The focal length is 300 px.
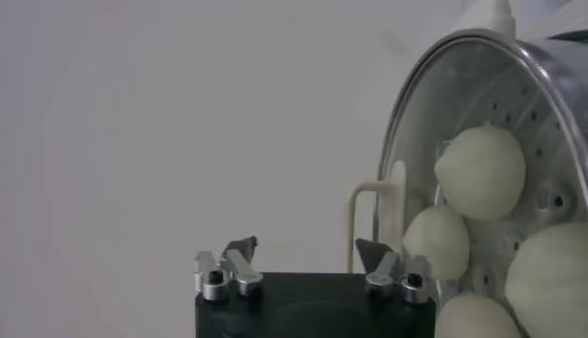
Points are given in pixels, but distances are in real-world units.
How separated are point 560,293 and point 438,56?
0.183m

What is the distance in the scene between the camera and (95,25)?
0.595 metres

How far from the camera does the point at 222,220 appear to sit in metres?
0.582

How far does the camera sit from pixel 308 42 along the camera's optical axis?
592 millimetres

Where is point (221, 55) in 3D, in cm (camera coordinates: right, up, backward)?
(-14.5, 22.6, -59.3)

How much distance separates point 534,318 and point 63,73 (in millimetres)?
793

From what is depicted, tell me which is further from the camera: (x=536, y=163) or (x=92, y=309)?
(x=92, y=309)

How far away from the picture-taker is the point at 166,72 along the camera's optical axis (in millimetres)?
593

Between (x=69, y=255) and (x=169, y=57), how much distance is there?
1.441 ft

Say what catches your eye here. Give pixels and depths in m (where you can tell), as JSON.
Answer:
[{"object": "lid handle", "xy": [398, 209]}, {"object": "perforated tray", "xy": [530, 133], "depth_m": 0.240}]

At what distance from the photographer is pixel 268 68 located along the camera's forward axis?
590 millimetres

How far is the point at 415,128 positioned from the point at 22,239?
74.8 centimetres

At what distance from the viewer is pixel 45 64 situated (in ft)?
1.961

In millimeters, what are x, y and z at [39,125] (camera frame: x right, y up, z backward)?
(-510, 89, -595)

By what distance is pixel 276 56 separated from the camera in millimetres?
591

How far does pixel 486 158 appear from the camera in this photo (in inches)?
9.75
